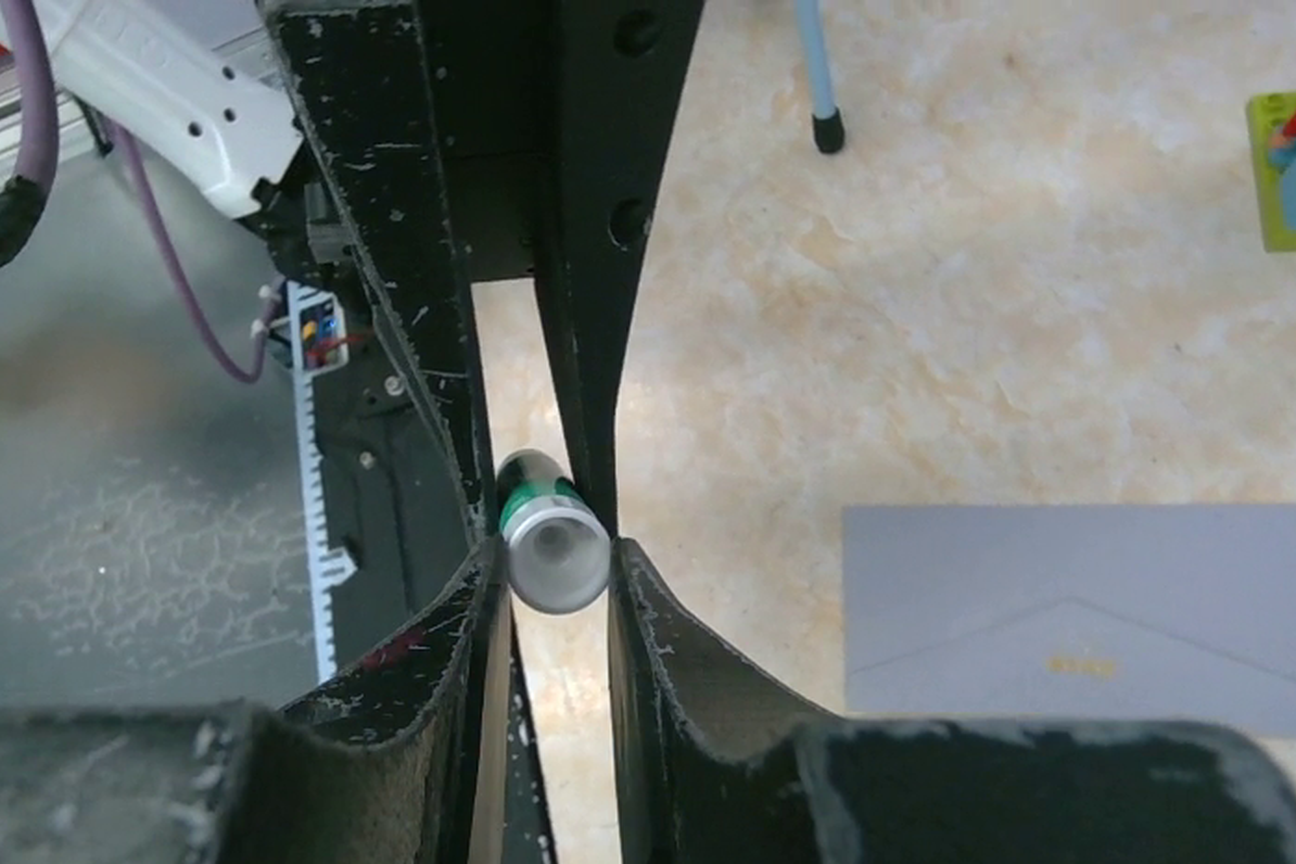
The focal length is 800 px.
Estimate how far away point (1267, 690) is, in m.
0.375
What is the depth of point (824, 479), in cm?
46.2
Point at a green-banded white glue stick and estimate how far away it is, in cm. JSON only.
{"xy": [555, 536], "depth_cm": 14.7}
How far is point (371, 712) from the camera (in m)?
0.074
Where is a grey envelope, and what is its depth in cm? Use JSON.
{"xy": [1113, 612], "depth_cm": 40.1}
